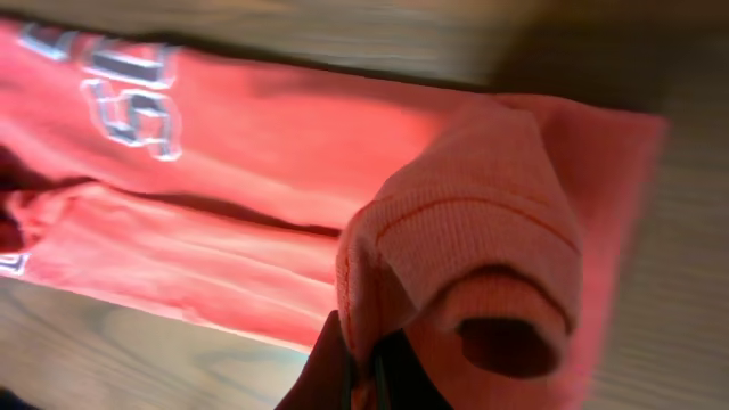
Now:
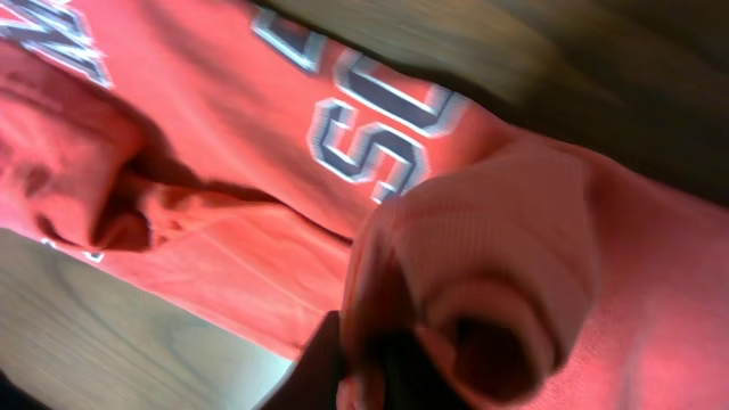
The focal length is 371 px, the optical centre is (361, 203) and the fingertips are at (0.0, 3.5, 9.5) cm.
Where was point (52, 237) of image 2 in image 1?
out of view
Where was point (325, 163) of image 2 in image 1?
[112, 137]
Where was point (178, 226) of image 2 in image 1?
[37, 221]
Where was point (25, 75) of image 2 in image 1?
out of view
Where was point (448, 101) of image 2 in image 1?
[164, 54]
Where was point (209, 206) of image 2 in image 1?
[48, 198]
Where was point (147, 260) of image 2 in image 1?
[48, 261]
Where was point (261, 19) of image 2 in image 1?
[23, 31]
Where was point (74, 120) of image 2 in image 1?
out of view
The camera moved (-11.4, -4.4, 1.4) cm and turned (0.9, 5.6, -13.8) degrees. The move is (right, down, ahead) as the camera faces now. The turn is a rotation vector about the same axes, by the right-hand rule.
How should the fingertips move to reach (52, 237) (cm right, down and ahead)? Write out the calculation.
Same point in image 1: out of view, so can't triangulate
Depth ≈ 17.0 cm
Right of the camera = (x - centre x) * depth / focal length = (52 - 361) * 17.0 / 371 = -14.2 cm
Down from the camera = (y - centre y) * depth / focal length = (237 - 203) * 17.0 / 371 = 1.6 cm
From the fingertips = (right, down, depth) - fingertips = (-14.2, 1.6, 17.0) - (0.0, 3.5, 9.5) = (-14.2, -1.9, 7.5) cm
If I closed now, would that point be between the fingertips? no
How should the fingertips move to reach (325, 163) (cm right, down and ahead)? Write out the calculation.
Same point in image 1: (112, 137)
Lens distortion: small
With the camera's turn undone = (112, 137) rotated by (-0.9, -5.6, 13.8) degrees = (82, 73)
Parallax in x = 82 - 325 = -243 px
Pixels from centre = 82 - 361 = -279 px
Depth = (focal length * move right - pixels from centre * move ahead) / parallax = (371 * (-11.4) - (-279) * 1.4) / (-243) = (-4229.4 - (-390.6)) / (-243) = -3838.8 / (-243) = 15.8 cm
Right of the camera = (x - centre x) * depth / focal length = (325 - 361) * 15.8 / 371 = -1.5 cm
Down from the camera = (y - centre y) * depth / focal length = (163 - 203) * 15.8 / 371 = -1.7 cm
From the fingertips = (right, down, depth) - fingertips = (-1.5, -1.7, 15.8) - (0.0, 3.5, 9.5) = (-1.5, -5.2, 6.3) cm
If I closed now, would that point be between the fingertips? no
